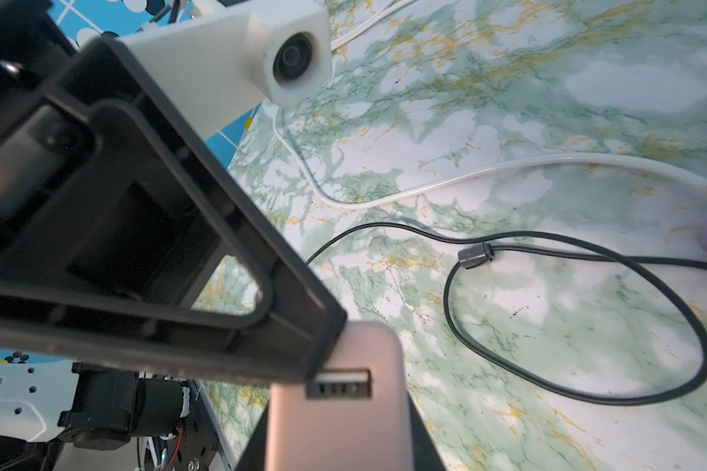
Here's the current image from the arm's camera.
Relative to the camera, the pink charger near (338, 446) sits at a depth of 5.8 centimetres.
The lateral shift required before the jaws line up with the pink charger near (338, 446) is 0.2 centimetres to the right.
